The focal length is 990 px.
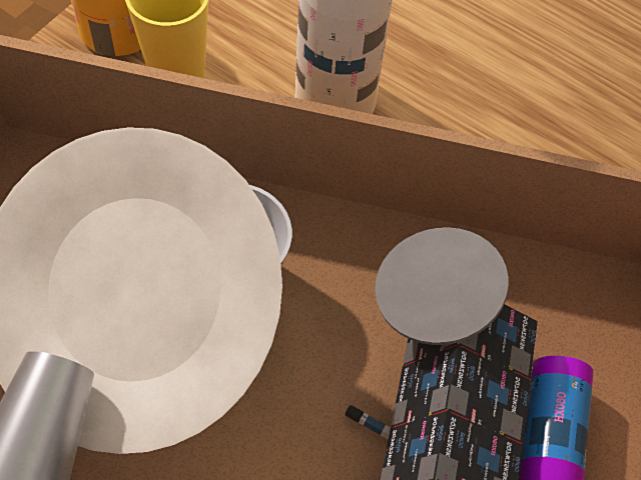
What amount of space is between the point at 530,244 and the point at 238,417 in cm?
29.3

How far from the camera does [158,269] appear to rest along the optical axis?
715 millimetres

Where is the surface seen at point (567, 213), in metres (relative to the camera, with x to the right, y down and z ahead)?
(0.204, -0.022, 0.807)

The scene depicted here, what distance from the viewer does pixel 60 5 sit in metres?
1.770

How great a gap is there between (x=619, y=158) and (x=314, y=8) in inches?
12.90

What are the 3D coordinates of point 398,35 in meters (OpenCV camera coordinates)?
(0.076, -0.201, 0.964)

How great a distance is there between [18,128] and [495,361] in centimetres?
47.0

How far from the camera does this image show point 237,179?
27.27 inches

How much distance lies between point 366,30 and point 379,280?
0.673 feet

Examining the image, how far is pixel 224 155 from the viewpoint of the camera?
84.8cm

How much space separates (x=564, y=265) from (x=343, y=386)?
22.3 centimetres

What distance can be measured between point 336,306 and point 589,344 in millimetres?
212

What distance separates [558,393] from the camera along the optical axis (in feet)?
2.414

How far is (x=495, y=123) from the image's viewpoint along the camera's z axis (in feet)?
3.011

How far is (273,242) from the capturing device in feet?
2.237

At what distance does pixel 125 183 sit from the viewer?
72.4 cm

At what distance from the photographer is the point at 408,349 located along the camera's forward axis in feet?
2.492

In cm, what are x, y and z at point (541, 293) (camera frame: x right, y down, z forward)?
(18.7, 4.5, 82.9)
